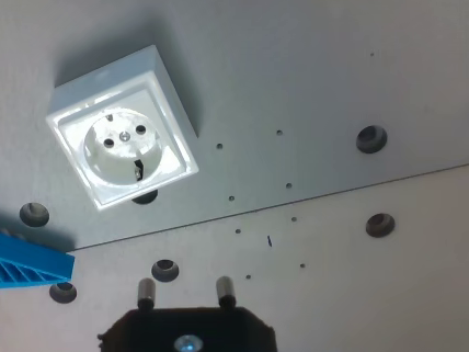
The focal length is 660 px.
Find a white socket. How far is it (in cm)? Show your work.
Position in the image: (118, 121)
Endpoints: (95, 70), (149, 191)
Apparent size = √((149 − 95)² + (191 − 70)²) = 133 px
Actual size ≈ 7.1 cm
Distance = focal length × actual size / apparent size = 660 × 7.1 / 133 = 35.2 cm
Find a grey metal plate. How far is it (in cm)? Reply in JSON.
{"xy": [316, 33], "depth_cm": 35.0}
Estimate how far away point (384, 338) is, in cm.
45.7
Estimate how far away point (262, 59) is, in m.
0.357
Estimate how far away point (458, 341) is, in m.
0.461
